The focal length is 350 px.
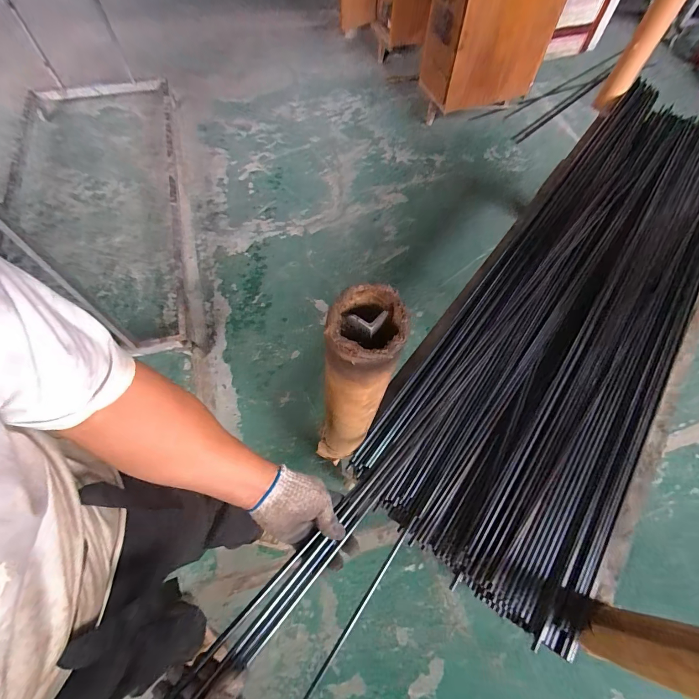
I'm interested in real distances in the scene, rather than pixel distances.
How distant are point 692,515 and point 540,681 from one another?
2.810ft

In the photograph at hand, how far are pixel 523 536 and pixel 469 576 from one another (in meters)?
0.140

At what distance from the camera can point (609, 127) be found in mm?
1294

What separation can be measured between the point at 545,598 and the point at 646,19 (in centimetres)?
170.9

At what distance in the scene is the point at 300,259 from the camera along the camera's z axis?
1818 mm

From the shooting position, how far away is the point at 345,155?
218.4 centimetres

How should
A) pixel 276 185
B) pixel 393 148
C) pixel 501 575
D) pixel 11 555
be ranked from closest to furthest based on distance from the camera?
pixel 11 555 → pixel 501 575 → pixel 276 185 → pixel 393 148

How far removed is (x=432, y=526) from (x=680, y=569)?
3.830 ft

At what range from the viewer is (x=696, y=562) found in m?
1.176

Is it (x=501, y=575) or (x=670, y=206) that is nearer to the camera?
(x=501, y=575)

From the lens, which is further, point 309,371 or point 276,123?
point 276,123

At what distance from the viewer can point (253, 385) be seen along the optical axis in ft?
4.883

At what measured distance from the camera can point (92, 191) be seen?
2044 millimetres

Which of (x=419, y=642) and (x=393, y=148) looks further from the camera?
(x=393, y=148)

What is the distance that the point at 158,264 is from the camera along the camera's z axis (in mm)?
1762

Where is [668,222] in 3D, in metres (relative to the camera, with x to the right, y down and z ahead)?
(1.004, -0.396, 1.113)

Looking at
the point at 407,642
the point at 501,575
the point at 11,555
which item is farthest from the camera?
the point at 407,642

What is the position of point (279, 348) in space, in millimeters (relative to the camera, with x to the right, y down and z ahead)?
(-308, 3, 1562)

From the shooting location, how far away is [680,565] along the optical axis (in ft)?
3.844

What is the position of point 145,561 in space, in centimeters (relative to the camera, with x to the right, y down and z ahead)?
(-31.3, 32.7, 53.0)

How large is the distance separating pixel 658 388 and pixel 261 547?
124.4 centimetres

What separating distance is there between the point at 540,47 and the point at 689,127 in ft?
3.181

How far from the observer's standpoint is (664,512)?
4.189 feet
